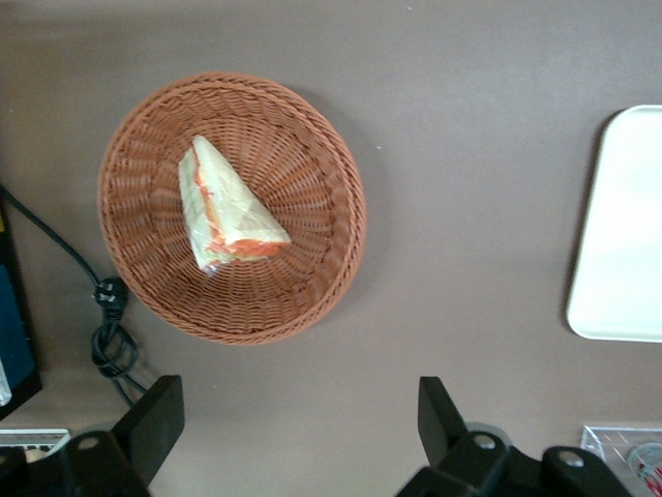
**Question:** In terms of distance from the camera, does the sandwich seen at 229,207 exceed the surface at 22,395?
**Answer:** No.

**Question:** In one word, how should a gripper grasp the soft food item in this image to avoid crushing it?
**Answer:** Gently

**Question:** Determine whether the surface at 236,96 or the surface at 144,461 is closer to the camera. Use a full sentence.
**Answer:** Depth-wise, of the surface at 236,96 and the surface at 144,461, the nearer is the surface at 144,461.

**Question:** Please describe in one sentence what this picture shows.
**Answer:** The picture shows an overhead view of a wrapped sandwich in a round woven basket on a grey surface, with a white tray to the right, a black cable to the left, and black gripper parts along the lower edge.

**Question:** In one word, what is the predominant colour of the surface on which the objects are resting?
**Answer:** Grey

